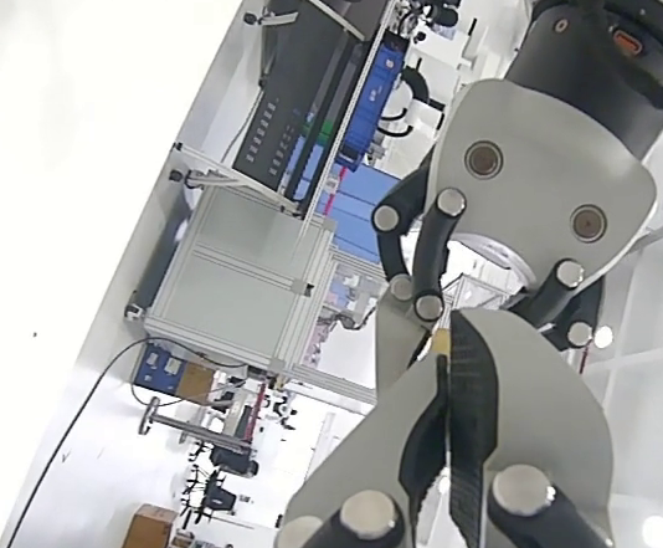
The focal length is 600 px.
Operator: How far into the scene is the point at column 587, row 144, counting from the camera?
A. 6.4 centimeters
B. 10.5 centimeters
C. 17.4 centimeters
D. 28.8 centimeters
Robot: C
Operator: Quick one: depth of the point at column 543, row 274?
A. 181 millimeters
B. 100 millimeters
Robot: A
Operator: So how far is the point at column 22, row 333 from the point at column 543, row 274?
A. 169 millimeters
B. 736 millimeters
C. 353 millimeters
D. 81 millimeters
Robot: C
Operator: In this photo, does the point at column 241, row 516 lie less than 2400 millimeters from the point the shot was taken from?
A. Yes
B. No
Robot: B
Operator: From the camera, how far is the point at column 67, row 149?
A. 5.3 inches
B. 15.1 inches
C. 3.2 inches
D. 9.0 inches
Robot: B
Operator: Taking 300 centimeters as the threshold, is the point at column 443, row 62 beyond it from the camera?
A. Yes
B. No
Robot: A
